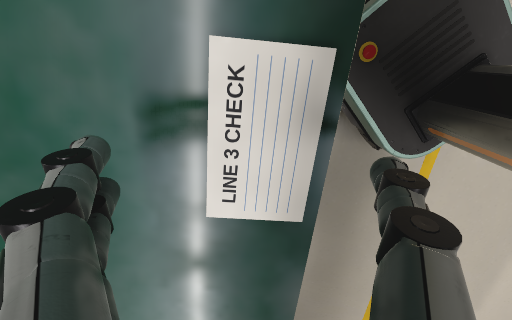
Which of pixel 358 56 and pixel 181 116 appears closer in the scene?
pixel 181 116

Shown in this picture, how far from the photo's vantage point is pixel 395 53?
0.629 meters

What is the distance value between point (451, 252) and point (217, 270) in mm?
186

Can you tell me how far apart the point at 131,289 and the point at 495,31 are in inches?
36.62

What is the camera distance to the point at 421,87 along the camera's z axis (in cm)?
66.5

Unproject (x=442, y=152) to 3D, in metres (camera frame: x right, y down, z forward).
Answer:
(0.777, -0.031, 1.020)

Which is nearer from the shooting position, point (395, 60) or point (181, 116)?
point (181, 116)

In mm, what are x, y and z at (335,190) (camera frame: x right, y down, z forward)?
(348, 134, 1072)

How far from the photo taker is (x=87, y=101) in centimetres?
15.6

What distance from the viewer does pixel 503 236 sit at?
1.211 m

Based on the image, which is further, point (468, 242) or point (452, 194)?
point (468, 242)

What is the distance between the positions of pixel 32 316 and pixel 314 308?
1.591 meters

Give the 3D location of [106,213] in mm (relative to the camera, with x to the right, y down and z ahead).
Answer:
(-65, 23, 107)

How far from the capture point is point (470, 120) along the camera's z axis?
518 mm

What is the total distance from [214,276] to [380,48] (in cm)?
66.2

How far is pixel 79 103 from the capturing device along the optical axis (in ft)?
0.514

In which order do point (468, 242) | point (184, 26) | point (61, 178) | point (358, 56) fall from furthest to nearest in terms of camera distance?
point (468, 242) > point (358, 56) > point (184, 26) > point (61, 178)

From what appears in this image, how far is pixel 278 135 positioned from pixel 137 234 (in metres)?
0.139

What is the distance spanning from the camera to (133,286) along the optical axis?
220 mm

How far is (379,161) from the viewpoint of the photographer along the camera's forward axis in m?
0.128

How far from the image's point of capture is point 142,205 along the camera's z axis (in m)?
0.188

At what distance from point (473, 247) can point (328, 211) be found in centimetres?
80.1

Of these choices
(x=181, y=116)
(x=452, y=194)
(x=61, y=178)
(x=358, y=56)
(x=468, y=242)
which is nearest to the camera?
(x=61, y=178)
